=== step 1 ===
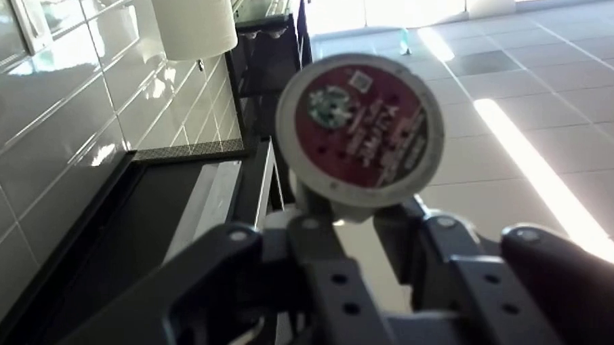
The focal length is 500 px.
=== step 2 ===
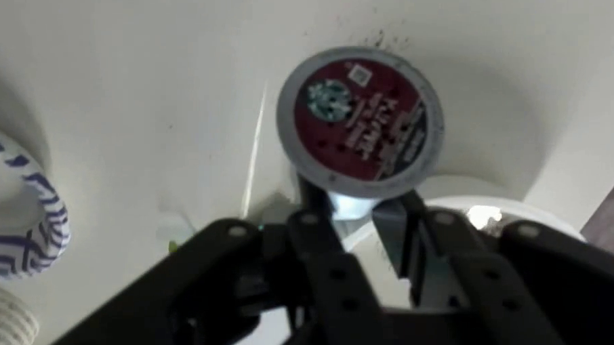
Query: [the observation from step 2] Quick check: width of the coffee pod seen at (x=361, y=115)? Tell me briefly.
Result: The coffee pod seen at (x=361, y=115): about 4.6 centimetres.
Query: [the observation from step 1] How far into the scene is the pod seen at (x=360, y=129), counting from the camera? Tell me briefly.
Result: The pod seen at (x=360, y=129) sits about 13.6 centimetres away.
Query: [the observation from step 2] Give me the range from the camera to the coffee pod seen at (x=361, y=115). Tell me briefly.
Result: Looks like 13.8 centimetres.
